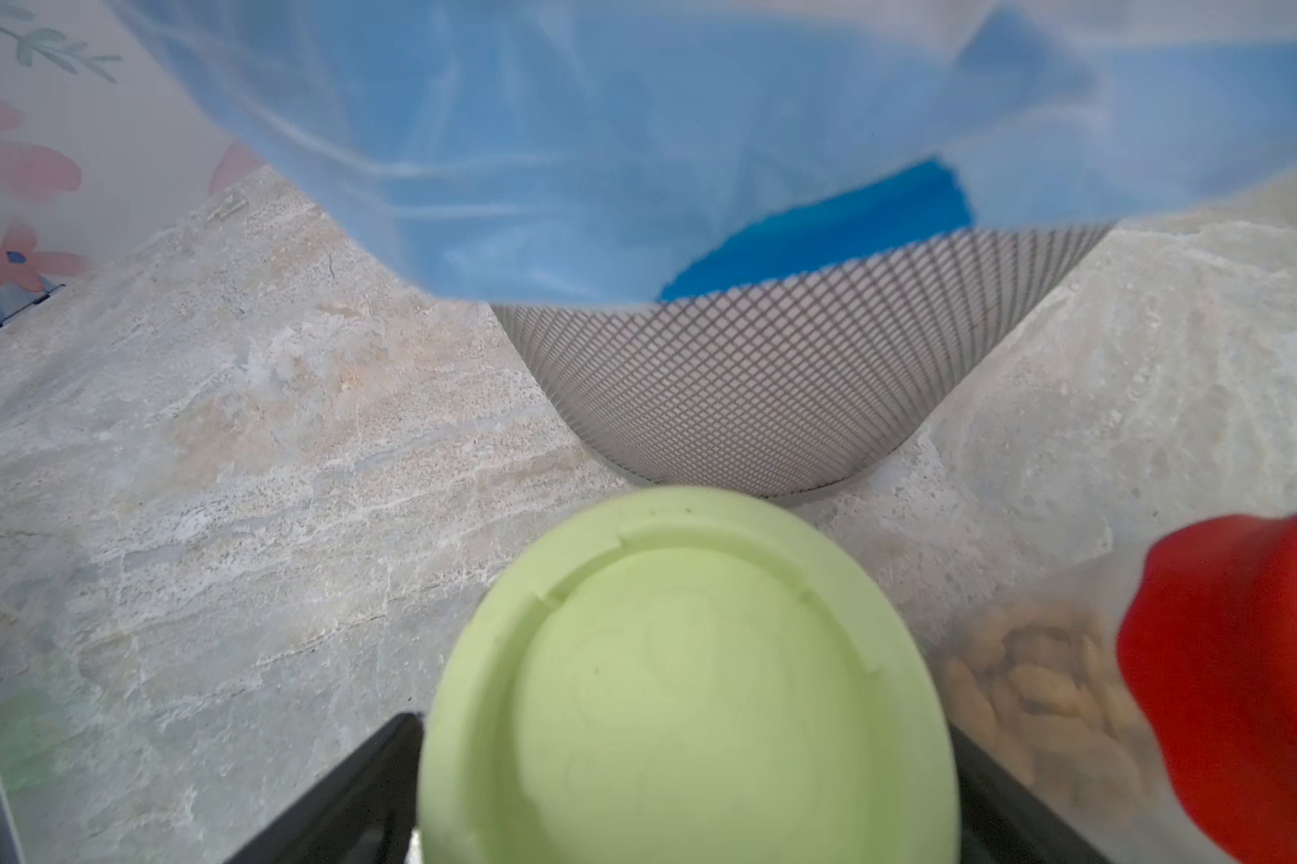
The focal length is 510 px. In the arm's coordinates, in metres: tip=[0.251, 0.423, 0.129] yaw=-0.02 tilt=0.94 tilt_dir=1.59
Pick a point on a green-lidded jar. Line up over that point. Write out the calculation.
Green-lidded jar: at (681, 625)
Spot straight below the gripper: (678, 740)
Offset right in the picture ≈ 0.002 m
Offset up in the picture ≈ 0.016 m
Picture right, in the arm's axes = (cos(yaw), sin(yaw)) = (cos(-0.02), sin(-0.02)) = (1.000, -0.020)
Picture up, in the arm's axes = (-sin(yaw), cos(yaw)) = (0.020, 1.000)
Move = offset right · picture right + offset up · picture up = 0.002 · (1.000, -0.020) + 0.016 · (0.020, 1.000) = (0.002, 0.016) m
Target = tip + move = (0.251, 0.423) + (0.002, 0.016) = (0.253, 0.439) m
Length of the move = √(0.002² + 0.016²) = 0.016 m
Lined up to begin with (within 0.02 m)? 0.016 < 0.02, so yes
